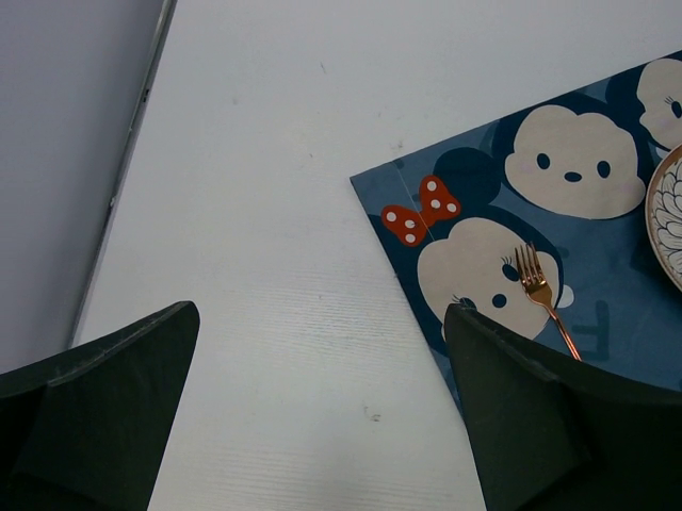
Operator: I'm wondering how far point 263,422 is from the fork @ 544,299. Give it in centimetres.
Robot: Roughly 28.1cm
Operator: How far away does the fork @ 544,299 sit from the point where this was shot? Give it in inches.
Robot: Roughly 15.3in
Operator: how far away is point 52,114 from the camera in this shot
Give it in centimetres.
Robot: Roughly 38.0cm
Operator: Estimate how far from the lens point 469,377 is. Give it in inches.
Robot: Roughly 4.8in
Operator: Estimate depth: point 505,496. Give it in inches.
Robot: Roughly 3.8in
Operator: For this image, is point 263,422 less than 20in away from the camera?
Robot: Yes
